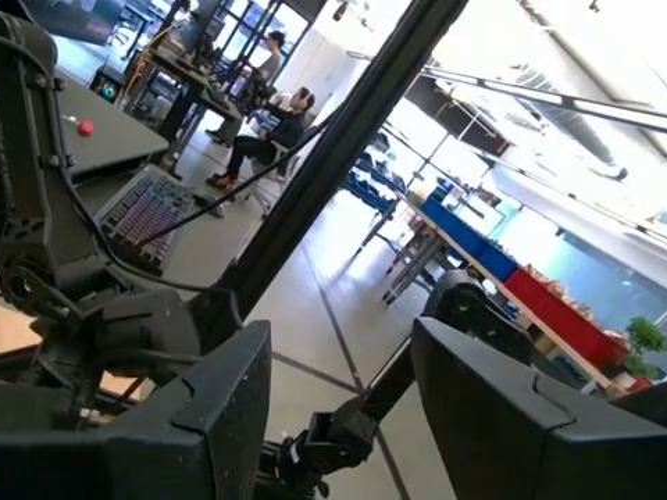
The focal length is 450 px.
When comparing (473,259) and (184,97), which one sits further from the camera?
(473,259)

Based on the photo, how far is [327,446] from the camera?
2.043ft

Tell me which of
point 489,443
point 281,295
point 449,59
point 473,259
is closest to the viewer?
point 489,443

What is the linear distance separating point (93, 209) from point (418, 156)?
4577 mm

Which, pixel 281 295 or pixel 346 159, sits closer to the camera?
pixel 346 159

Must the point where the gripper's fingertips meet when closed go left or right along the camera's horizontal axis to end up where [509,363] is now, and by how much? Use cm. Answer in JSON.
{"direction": "right", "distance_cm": 3.0}

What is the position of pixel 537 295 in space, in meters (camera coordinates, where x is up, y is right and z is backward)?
(-0.326, 1.450, -3.342)

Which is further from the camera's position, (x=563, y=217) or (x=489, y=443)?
(x=563, y=217)

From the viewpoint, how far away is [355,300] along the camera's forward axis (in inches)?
167.33

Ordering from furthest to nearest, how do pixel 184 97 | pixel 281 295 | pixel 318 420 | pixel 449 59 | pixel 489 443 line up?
1. pixel 449 59
2. pixel 281 295
3. pixel 184 97
4. pixel 318 420
5. pixel 489 443

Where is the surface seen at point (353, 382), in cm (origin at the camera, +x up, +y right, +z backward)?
(-87.1, 12.5, -296.0)

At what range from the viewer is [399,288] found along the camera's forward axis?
472.7cm

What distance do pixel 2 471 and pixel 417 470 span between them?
284.8cm

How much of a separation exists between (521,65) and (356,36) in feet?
5.642

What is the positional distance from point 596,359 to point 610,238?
2360 mm

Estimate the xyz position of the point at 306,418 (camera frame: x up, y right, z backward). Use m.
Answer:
(-0.877, -0.145, -2.319)

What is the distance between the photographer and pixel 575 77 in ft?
13.126

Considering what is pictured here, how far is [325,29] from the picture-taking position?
4729 millimetres

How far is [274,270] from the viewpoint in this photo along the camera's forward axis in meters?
0.472

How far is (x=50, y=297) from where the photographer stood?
336 mm

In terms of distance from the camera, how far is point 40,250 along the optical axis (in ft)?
1.110

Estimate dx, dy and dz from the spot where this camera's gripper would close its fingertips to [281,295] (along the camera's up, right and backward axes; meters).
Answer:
(-0.324, -0.404, -3.289)

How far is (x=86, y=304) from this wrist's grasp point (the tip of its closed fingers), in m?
0.318

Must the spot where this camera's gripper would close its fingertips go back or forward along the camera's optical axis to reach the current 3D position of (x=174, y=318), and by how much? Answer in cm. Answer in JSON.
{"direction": "forward", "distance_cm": 25.5}

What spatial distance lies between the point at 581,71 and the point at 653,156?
124.8cm

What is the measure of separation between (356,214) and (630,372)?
10.376 ft

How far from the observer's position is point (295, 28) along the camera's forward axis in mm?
4548
